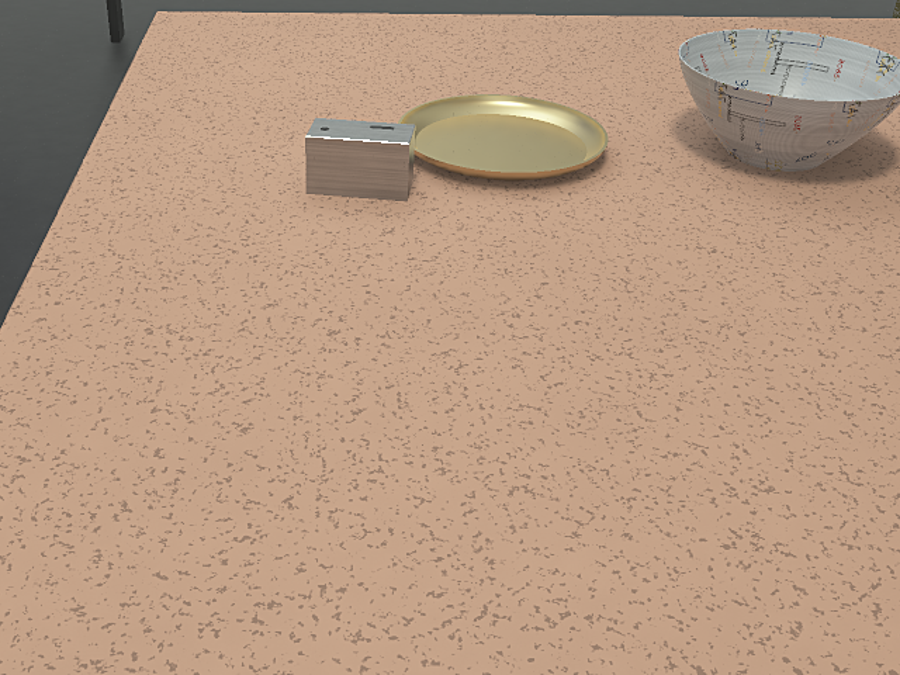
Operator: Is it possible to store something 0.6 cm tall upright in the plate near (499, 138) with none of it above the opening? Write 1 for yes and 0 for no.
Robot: 1
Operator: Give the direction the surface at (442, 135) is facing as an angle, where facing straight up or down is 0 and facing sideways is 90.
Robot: 0 deg
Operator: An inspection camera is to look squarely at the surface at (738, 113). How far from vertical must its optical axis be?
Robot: 60 deg
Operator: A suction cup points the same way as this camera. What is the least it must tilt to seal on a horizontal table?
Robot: 58 deg
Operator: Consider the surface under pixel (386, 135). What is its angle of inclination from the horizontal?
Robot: 2 deg
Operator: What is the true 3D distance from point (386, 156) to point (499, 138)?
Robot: 12.2 cm
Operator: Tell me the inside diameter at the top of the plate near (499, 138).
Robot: 13.2 cm
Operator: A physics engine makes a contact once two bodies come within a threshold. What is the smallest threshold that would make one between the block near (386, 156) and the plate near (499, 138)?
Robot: 1.1 cm
